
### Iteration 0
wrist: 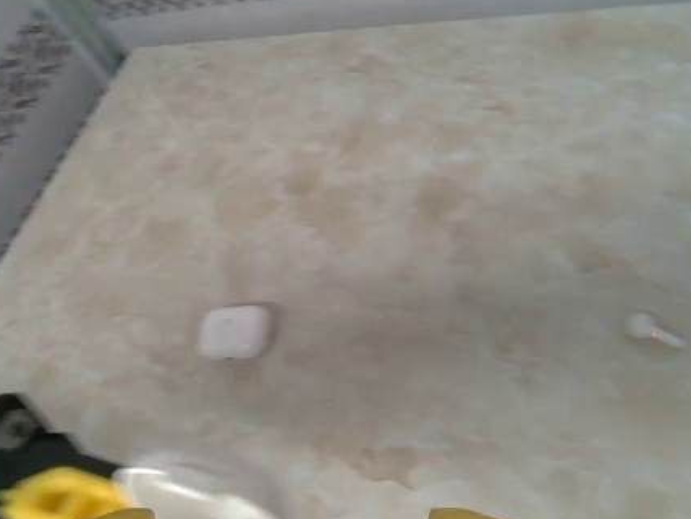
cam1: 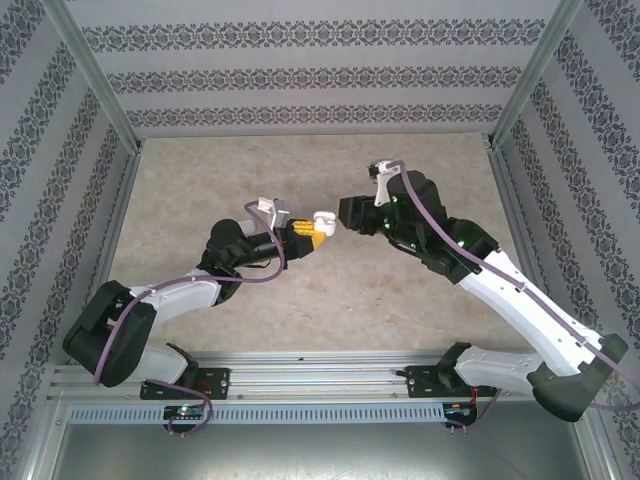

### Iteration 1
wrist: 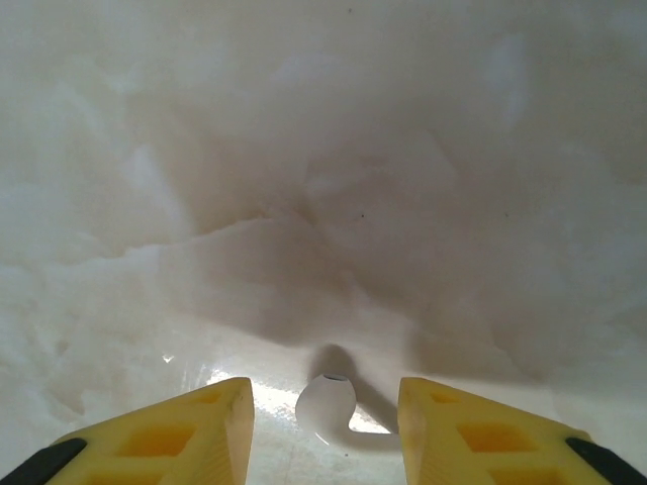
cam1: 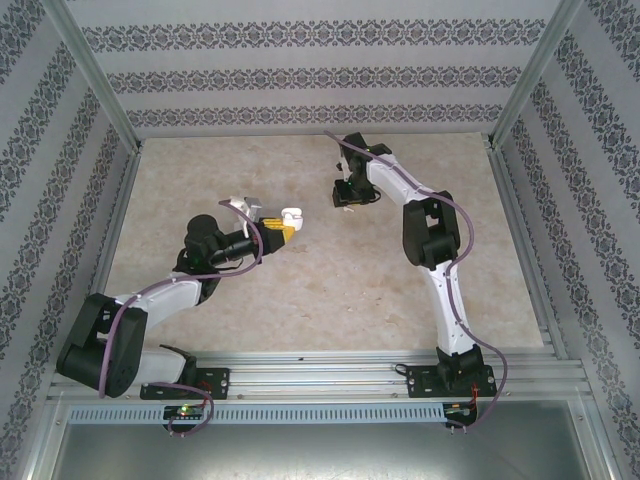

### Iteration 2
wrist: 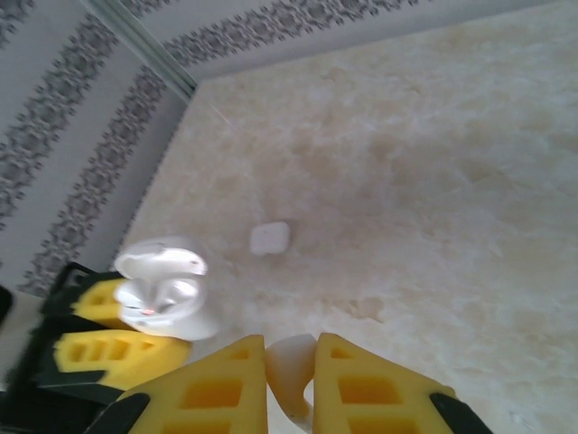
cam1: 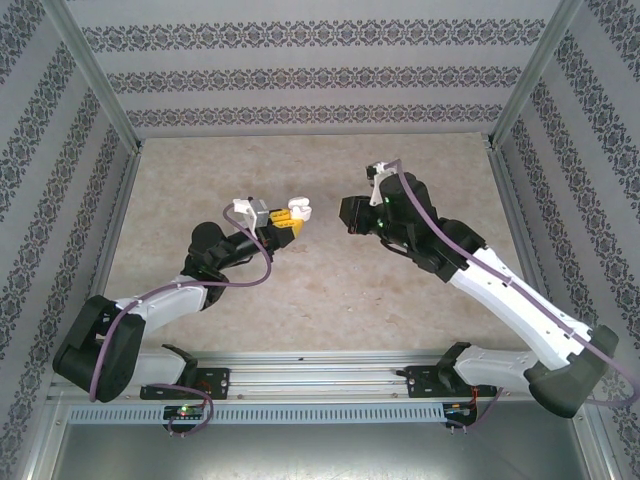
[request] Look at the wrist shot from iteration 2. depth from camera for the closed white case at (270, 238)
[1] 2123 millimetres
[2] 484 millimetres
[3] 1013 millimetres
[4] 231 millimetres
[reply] 2
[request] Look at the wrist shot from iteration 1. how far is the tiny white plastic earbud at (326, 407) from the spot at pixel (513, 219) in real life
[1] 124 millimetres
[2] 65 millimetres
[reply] 2
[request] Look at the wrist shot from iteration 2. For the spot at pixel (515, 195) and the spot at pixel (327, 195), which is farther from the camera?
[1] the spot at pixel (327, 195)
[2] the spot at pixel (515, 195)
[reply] 1
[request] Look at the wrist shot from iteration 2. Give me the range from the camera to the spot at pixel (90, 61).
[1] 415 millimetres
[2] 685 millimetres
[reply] 2
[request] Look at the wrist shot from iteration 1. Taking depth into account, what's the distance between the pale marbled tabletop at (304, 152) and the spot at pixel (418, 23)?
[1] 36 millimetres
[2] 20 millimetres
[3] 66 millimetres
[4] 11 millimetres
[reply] 1
